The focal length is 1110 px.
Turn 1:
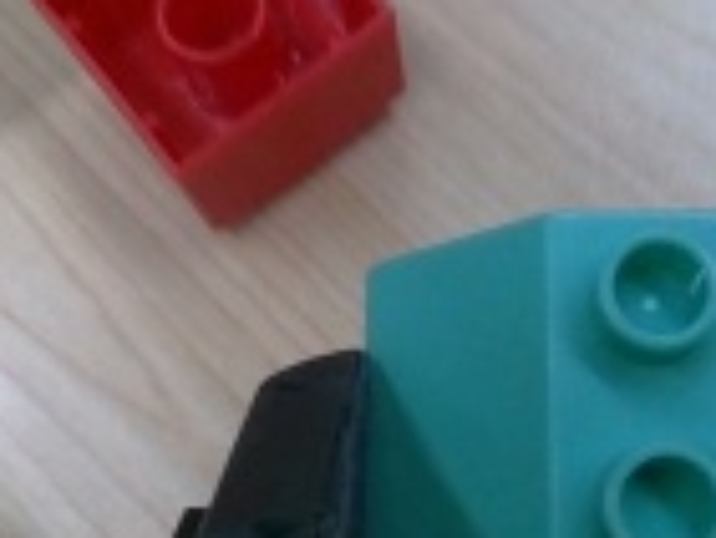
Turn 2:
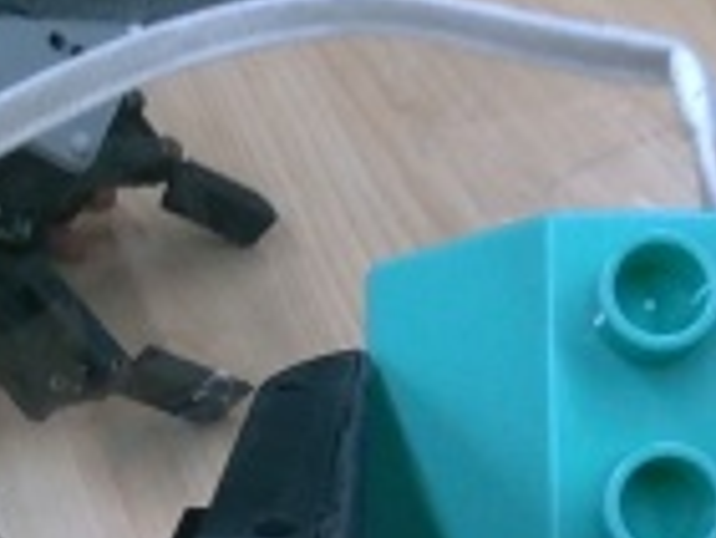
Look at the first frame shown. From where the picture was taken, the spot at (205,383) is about 14.2cm away.
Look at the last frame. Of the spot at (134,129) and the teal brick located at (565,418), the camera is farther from the spot at (134,129).
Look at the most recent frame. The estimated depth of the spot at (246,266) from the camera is 43.4cm.
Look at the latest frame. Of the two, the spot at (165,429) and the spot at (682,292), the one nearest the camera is the spot at (682,292).
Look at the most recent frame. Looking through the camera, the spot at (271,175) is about 46.3cm away.
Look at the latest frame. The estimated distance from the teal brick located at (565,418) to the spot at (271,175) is 38.6cm.
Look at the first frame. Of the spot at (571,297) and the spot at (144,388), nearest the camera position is the spot at (571,297).
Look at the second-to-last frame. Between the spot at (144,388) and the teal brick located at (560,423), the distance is 8.1cm.
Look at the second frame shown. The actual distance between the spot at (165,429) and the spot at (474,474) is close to 31.6cm.
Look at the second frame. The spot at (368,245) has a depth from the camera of 43.1cm.
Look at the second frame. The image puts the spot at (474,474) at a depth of 8.9cm.
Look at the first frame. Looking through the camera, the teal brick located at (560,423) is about 7.3cm away.
